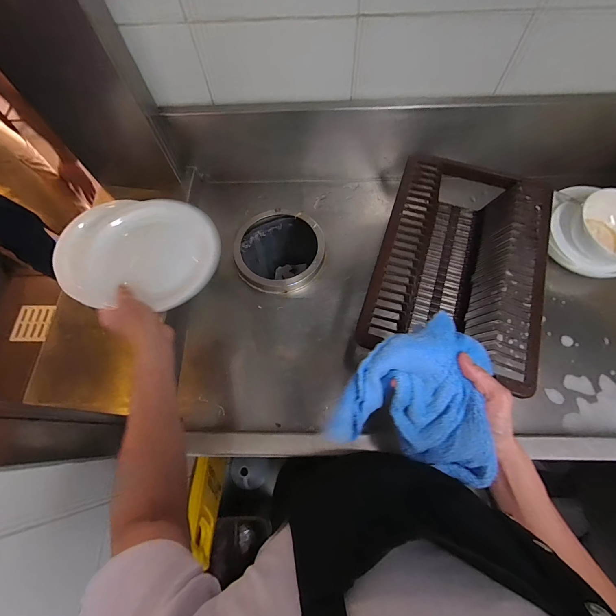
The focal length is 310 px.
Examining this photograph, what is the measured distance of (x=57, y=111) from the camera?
646 mm

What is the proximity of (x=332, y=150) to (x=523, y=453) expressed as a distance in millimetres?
765

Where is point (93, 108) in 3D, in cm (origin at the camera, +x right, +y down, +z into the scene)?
(-43.8, -40.8, 63.4)

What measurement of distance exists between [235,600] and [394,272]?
0.54 metres

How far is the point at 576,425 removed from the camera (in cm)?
60.9

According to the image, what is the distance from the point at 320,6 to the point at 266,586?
0.79 metres

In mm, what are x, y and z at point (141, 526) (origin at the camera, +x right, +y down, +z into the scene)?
(-196, 258, 366)

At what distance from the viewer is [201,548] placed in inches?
34.00

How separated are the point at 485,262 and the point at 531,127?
0.70m

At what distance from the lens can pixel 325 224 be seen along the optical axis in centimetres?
79.6

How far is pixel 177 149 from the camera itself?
30.84 inches

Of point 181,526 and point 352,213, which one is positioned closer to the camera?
point 181,526

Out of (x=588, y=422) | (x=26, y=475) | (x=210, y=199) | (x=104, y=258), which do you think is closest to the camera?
(x=26, y=475)

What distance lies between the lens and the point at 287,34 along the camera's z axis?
1.926ft

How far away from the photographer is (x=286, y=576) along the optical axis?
0.23m

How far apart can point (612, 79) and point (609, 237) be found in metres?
0.36

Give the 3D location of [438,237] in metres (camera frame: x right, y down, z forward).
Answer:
(0.323, -0.174, 0.768)

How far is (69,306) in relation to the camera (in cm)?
68.5

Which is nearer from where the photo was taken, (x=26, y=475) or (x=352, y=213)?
(x=26, y=475)

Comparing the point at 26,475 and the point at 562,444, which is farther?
the point at 562,444

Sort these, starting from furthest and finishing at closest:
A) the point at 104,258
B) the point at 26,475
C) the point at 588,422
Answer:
the point at 588,422 > the point at 104,258 > the point at 26,475

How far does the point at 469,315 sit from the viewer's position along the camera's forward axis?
68.1 centimetres

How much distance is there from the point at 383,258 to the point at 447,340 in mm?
253
